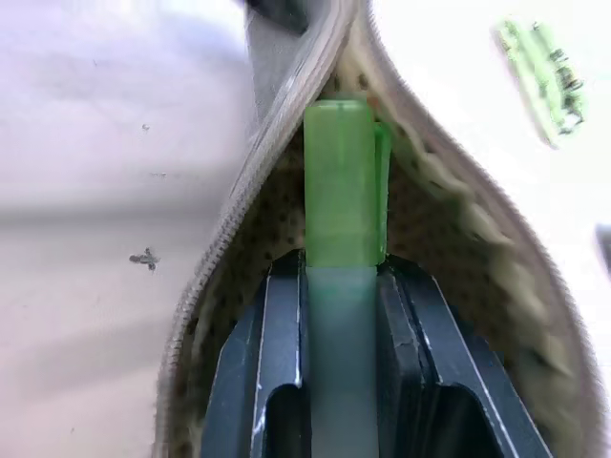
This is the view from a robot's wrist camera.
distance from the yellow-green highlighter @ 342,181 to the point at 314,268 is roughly 19 mm
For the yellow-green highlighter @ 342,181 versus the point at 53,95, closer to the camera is the yellow-green highlighter @ 342,181.
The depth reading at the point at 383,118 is 83 mm.
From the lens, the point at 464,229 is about 83 mm away.
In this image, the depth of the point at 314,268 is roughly 81 mm.
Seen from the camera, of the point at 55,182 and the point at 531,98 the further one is the point at 531,98.
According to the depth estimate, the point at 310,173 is 82 mm from the camera.
